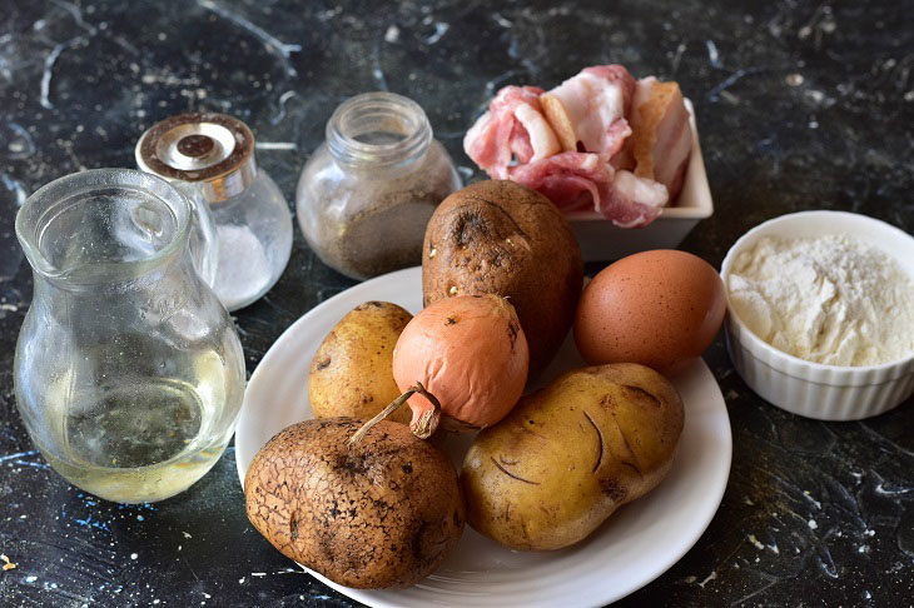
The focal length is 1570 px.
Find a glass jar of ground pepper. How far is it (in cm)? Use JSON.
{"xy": [373, 185], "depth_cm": 67.8}
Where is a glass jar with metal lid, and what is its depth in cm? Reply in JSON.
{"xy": [227, 198], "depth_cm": 66.7}
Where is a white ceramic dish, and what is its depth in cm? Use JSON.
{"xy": [660, 228], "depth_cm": 69.2}
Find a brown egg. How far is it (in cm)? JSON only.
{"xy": [650, 310], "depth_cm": 60.7}
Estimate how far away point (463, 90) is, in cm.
81.6
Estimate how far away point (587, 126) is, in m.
0.686
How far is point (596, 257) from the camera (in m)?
0.712
